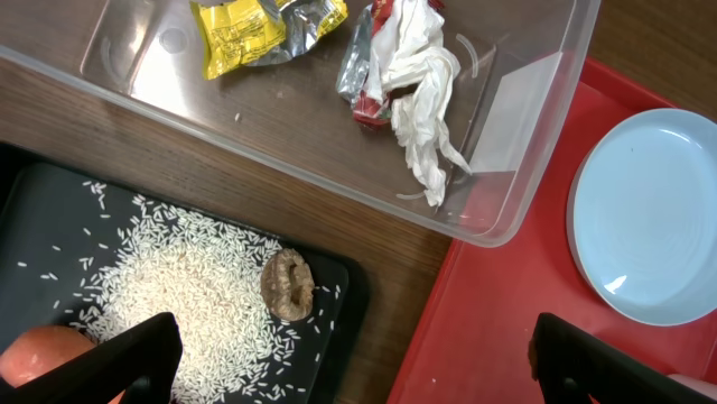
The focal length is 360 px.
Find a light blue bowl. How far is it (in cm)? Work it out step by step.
Pixel: (643, 192)
Edge pixels: (641, 113), (641, 321)
Apparent size = 321 - 113 = 208 px
True size ~ 18.1 cm
Distance = focal length * true size / apparent size = 360 * 18.1 / 208 = 31.3 cm
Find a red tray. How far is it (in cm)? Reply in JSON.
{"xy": [501, 284], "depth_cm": 30.7}
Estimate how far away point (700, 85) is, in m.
0.339
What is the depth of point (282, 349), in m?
0.279
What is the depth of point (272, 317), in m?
0.277
